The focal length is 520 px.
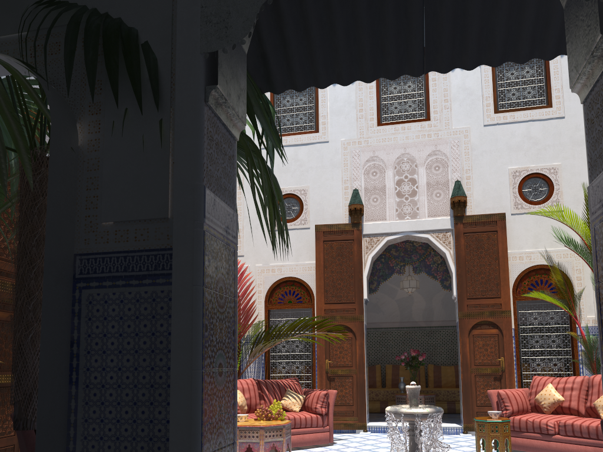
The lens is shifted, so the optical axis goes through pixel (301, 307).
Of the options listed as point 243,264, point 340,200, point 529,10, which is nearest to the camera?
point 529,10

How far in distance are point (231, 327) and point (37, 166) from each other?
1.42 meters

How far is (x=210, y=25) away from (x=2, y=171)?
860mm

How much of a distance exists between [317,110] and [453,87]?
1.69 m

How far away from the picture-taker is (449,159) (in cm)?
621

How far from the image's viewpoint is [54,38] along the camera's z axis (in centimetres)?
196

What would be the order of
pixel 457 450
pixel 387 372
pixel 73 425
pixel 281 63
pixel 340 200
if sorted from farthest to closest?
pixel 387 372 → pixel 340 200 → pixel 457 450 → pixel 281 63 → pixel 73 425

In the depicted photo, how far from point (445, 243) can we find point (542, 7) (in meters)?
4.07

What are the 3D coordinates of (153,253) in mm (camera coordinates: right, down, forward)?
(-507, -186, 1773)

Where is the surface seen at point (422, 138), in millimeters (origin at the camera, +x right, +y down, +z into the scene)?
(1480, -2066, 6308)

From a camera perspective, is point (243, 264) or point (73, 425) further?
point (243, 264)

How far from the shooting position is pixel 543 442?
4.43 metres

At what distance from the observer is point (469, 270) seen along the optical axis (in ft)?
19.6

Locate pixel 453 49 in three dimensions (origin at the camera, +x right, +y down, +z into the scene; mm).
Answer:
(674, -1148, 2291)

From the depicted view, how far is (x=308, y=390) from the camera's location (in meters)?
5.42

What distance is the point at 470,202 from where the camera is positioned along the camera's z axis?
6105 millimetres

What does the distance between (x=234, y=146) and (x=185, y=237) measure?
1.54 ft

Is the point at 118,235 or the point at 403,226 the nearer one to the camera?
the point at 118,235

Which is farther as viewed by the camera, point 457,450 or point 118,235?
point 457,450

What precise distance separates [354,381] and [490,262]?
2081 mm

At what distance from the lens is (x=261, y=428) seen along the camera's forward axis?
416cm

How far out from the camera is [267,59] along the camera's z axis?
2.39 meters

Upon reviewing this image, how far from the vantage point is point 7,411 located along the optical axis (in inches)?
142
